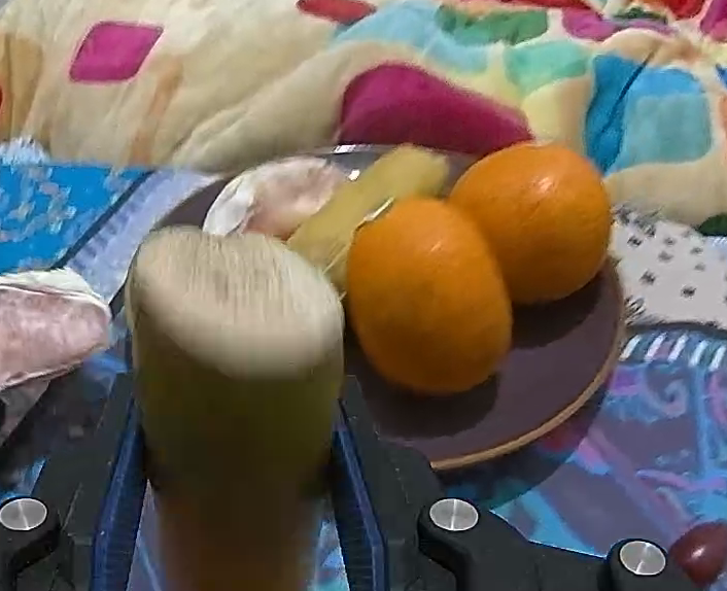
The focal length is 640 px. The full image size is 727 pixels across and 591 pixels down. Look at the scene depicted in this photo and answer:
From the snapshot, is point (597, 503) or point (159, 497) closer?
point (159, 497)

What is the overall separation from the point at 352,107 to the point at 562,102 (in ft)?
0.579

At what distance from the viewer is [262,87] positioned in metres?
0.525

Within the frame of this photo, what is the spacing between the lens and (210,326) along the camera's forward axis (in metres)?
0.081

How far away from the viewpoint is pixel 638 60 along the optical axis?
534mm

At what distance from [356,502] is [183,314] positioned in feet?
0.115

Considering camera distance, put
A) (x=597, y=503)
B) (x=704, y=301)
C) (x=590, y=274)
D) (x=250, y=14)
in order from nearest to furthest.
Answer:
(x=597, y=503), (x=590, y=274), (x=704, y=301), (x=250, y=14)

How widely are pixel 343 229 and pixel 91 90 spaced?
1.425ft

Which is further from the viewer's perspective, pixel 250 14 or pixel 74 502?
pixel 250 14

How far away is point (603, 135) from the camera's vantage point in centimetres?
49.4

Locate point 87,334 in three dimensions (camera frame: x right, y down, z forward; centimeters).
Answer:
(-8.8, 1.3, 19.1)

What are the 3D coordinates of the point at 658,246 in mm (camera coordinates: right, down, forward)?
(142, -20, 281)

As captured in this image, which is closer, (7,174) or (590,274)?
(590,274)

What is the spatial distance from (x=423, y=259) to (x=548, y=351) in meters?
0.074

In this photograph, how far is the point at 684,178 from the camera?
45.5 centimetres

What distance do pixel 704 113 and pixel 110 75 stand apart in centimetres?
54.8

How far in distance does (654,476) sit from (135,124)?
0.485 meters

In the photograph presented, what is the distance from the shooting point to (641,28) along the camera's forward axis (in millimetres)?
625

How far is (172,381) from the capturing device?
83 millimetres

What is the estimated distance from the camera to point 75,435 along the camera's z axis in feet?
0.668

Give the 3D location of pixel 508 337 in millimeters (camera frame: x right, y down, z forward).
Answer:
(46, 13, 196)

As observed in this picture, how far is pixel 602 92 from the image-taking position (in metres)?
0.500

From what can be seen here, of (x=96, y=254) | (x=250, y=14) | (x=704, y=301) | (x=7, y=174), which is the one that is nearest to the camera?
(x=704, y=301)
